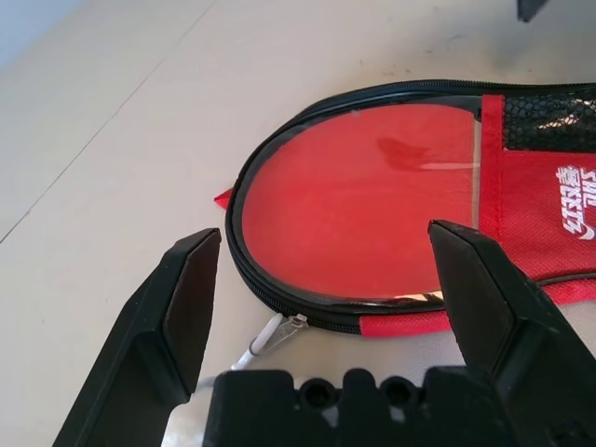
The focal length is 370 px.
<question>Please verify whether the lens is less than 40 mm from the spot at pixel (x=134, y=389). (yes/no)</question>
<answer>no</answer>
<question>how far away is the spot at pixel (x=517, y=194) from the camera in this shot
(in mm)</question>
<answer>The depth is 190 mm.</answer>
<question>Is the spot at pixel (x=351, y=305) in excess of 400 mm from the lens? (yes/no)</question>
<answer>no</answer>
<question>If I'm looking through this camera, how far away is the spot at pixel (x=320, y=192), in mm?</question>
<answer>Close to 240 mm.</answer>
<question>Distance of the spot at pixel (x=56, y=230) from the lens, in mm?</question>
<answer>The depth is 333 mm.</answer>
